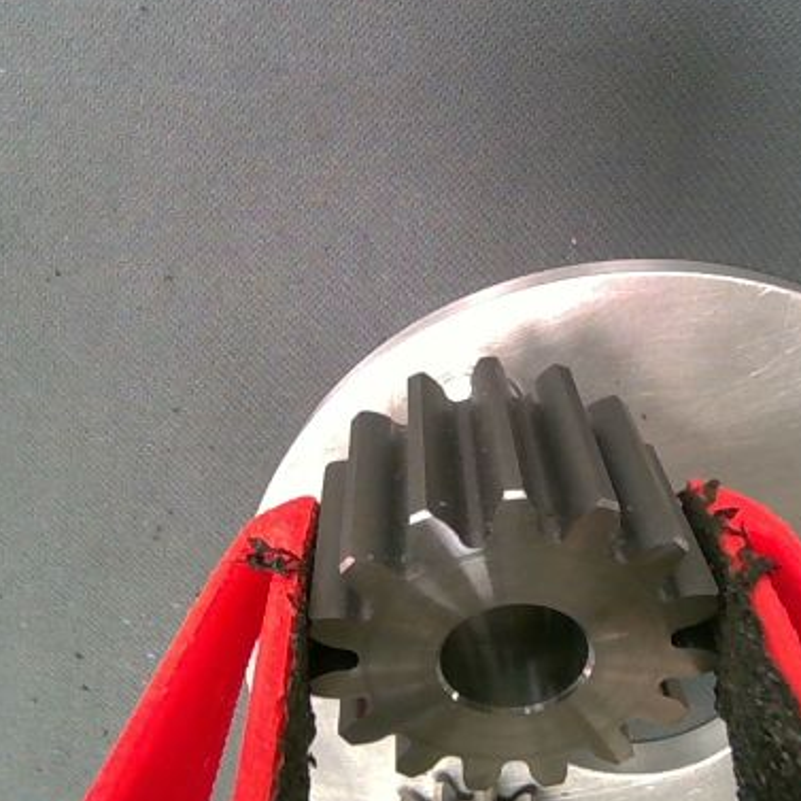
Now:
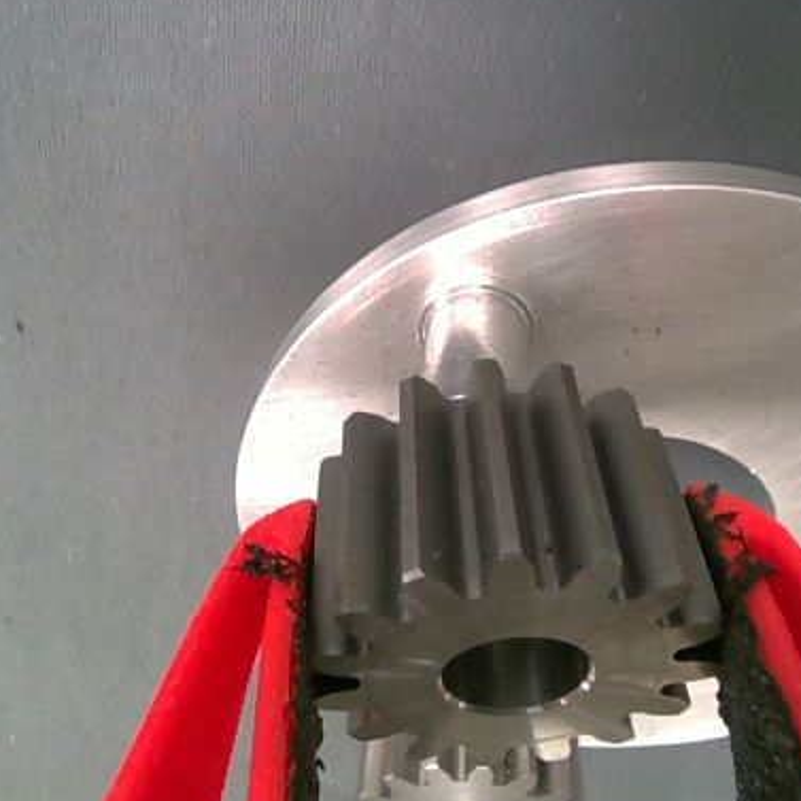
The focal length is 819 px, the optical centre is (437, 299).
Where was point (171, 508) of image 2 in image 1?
hidden
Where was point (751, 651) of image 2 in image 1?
on the gripper
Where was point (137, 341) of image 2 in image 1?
hidden
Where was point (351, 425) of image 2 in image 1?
on the gripper
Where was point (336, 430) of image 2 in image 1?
hidden
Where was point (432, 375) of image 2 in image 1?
hidden
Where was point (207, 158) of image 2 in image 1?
hidden
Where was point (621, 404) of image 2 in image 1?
on the gripper
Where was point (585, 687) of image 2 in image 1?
on the gripper
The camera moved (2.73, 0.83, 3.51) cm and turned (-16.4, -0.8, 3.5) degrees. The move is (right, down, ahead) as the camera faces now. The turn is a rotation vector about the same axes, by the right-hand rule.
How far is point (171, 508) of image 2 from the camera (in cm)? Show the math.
Match in image 1: hidden, so can't triangulate
Estimated depth: about 15.6 cm
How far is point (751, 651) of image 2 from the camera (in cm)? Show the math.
Match in image 1: it moves with the camera, so can't triangulate
Estimated depth: about 7.5 cm
